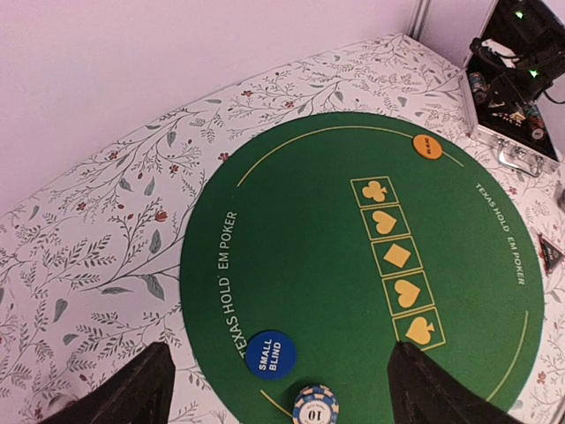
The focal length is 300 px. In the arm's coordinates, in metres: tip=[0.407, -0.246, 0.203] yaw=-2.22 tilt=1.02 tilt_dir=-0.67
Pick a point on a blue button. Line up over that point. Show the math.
Blue button: pixel (271, 357)
Where the gripper would land: (273, 374)
Offset right in the picture ~ -0.002 m
Offset up in the picture ~ 0.017 m
Picture right, in the arm's axes = (cos(yaw), sin(yaw)) = (cos(-2.22), sin(-2.22)) = (-0.605, -0.797)
Picture up, in the arm's axes = (-sin(yaw), cos(yaw)) = (0.797, -0.605)
Move = offset right * picture right + offset up * picture up = -0.002 * (-0.605, -0.797) + 0.017 * (0.797, -0.605) = (0.015, -0.009) m
Goal = tip + move = (0.407, -0.246) + (0.015, -0.009) = (0.422, -0.255) m
Distance to move = sqrt(0.015**2 + (-0.009)**2) = 0.017 m
Lined up to begin with (within 0.02 m)? 0.017 < 0.02, so yes
